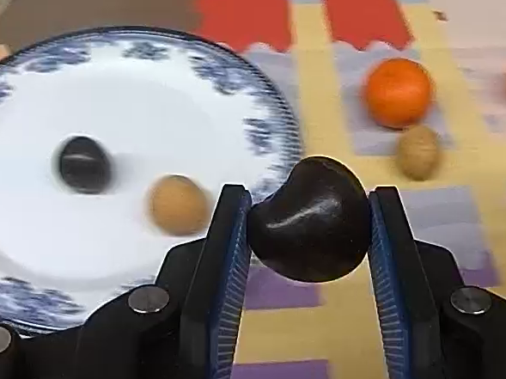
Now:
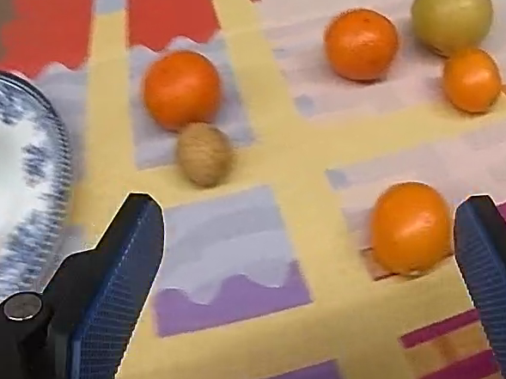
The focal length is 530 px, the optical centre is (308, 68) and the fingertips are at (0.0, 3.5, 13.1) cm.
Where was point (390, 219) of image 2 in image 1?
out of view
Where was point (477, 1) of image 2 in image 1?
out of view
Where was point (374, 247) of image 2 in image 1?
out of view
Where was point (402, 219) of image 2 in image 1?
out of view
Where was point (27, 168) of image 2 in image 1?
[251, 138]
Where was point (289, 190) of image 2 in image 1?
[483, 192]
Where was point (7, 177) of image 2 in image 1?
[229, 144]
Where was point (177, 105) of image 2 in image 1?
[402, 106]
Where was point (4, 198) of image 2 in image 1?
[228, 163]
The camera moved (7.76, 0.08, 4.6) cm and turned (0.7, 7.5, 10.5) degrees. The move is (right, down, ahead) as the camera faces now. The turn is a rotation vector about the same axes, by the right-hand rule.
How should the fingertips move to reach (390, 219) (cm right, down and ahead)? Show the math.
Same point in image 1: out of view, so can't triangulate
Estimated depth ~ 19.1 cm
Right of the camera ~ 3.1 cm
Down from the camera ~ 5.7 cm
From the fingertips = (right, down, depth) - fingertips = (3.1, 5.7, 19.1) - (0.0, 3.5, 13.1) = (3.1, 2.2, 6.0) cm
If I closed now, would that point be between the fingertips? no
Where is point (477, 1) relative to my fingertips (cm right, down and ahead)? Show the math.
Same point in image 1: out of view, so can't triangulate
Estimated depth ~ 28.7 cm
Right of the camera ~ 9.5 cm
Down from the camera ~ -3.8 cm
From the fingertips = (right, down, depth) - fingertips = (9.5, -3.8, 28.7) - (0.0, 3.5, 13.1) = (9.5, -7.3, 15.6) cm
If I closed now, would that point be between the fingertips? no
